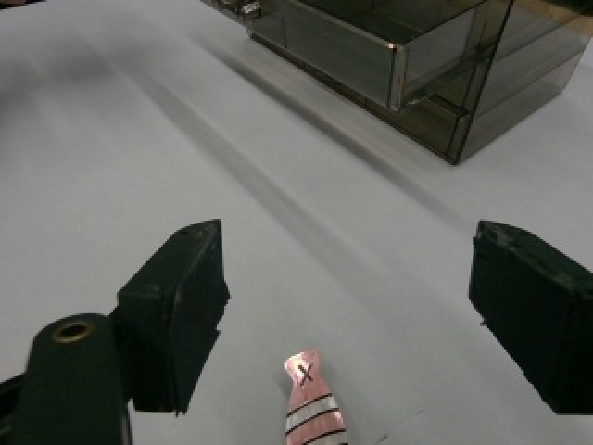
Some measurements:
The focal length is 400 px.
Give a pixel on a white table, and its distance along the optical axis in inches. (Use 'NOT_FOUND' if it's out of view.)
(60, 186), 10.1 in
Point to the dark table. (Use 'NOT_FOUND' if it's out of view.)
NOT_FOUND
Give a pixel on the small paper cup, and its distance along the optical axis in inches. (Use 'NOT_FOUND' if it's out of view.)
NOT_FOUND
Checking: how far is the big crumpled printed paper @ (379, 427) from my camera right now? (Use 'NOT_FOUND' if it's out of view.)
NOT_FOUND
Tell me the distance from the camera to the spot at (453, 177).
Roughly 9.5 in
